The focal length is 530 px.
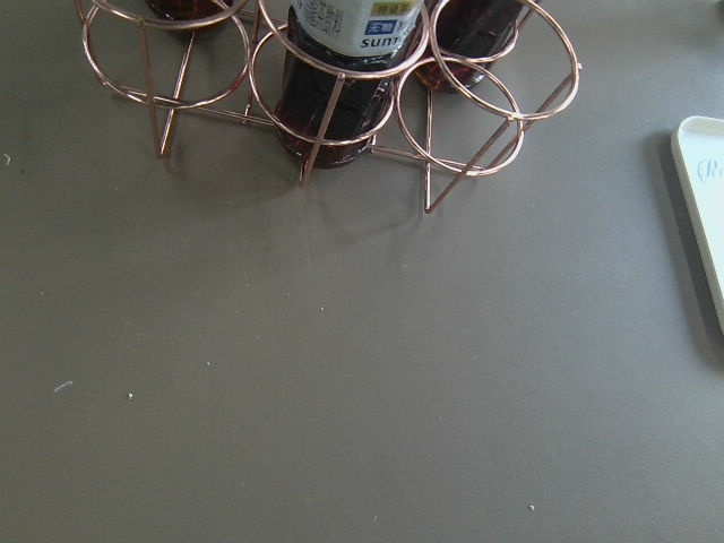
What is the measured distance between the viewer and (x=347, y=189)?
0.359 metres

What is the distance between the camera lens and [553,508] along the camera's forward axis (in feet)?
1.075

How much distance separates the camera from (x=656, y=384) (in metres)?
0.378

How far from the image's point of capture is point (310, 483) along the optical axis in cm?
29.4

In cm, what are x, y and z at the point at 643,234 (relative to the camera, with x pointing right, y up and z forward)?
(22.3, 3.2, 41.8)

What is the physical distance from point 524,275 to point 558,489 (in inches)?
5.61

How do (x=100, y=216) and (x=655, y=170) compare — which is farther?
(x=655, y=170)

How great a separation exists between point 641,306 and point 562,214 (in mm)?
90

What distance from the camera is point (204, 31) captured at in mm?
369

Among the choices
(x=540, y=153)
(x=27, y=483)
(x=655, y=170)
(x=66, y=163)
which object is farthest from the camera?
(x=655, y=170)

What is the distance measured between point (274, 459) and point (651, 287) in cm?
30.7

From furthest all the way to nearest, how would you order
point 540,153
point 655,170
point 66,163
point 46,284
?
1. point 655,170
2. point 540,153
3. point 66,163
4. point 46,284

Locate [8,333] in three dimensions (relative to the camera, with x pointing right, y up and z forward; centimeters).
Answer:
(-18.7, -3.1, 27.7)

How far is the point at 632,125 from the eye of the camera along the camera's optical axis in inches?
17.92

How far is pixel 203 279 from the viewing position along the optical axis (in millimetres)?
314

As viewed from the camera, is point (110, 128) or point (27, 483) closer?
point (27, 483)

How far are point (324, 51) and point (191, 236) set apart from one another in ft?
0.445

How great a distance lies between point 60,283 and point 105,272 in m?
0.024

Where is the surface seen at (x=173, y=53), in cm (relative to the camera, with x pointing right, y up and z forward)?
(-12.8, 15.0, 35.6)

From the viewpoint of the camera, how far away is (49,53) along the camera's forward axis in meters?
0.331

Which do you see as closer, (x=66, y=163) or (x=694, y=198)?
(x=66, y=163)

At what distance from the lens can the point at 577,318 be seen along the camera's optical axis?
1.237ft

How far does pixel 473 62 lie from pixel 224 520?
0.318m
